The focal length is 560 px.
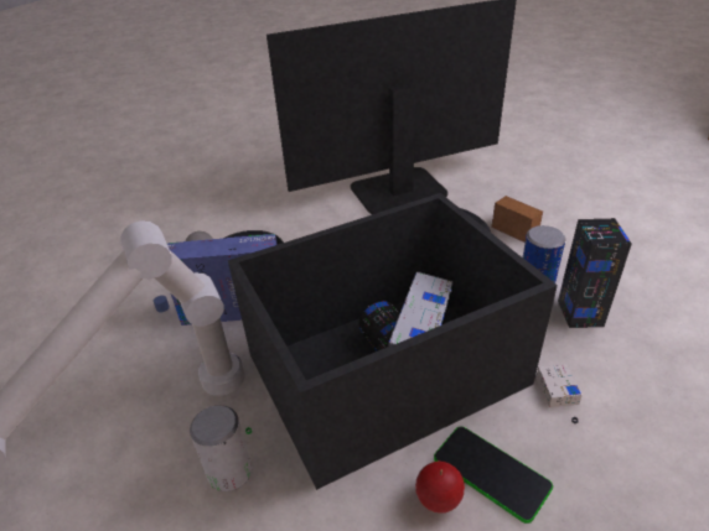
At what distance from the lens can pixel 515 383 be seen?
898 millimetres

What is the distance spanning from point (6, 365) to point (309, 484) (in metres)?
0.626

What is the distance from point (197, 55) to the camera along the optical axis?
2418 millimetres

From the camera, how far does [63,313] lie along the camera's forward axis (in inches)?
44.43

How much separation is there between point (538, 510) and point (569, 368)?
28.4cm

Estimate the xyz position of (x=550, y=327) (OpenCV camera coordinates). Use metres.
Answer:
(0.368, 0.116, 1.035)

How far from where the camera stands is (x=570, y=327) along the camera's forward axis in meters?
1.029

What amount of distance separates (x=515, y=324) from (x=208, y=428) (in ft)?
1.483

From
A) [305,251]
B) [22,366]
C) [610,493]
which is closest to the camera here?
[22,366]

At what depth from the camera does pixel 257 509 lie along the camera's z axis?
780mm

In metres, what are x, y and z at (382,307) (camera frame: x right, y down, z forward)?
(0.050, 0.075, 0.984)

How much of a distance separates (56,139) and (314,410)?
5.057 feet

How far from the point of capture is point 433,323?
856 millimetres

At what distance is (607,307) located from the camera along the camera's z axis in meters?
0.998

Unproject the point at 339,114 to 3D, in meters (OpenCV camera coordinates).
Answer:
(-0.035, -0.340, 1.258)

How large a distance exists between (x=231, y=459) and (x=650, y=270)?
91.4 centimetres

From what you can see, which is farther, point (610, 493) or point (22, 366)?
point (610, 493)

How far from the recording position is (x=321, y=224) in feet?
4.401

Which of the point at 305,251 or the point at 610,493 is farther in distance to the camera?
the point at 305,251

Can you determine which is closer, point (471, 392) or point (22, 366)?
point (22, 366)

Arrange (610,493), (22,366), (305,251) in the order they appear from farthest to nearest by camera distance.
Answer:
1. (305,251)
2. (610,493)
3. (22,366)

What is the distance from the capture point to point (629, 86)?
1.938 m

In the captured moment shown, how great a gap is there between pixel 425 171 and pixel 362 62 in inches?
15.35
